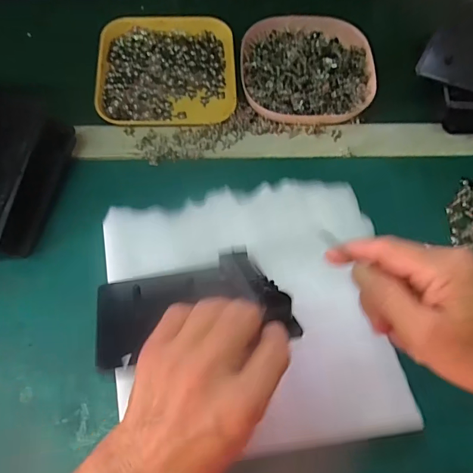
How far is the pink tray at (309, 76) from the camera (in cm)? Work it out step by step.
Opposite edges: (240, 71), (376, 71)
Actual size ≈ 14.4 cm
Size in the image = 376 - 240 = 136 px
Focal length ≈ 420 px
Distance = focal length × actual size / size in the image = 420 × 14.4 / 136 = 44.5 cm
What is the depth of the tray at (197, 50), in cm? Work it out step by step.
Opposite edges: (95, 70), (235, 70)
Actual size ≈ 15.3 cm
Size in the image = 235 - 95 = 140 px
Distance = focal length × actual size / size in the image = 420 × 15.3 / 140 = 45.9 cm
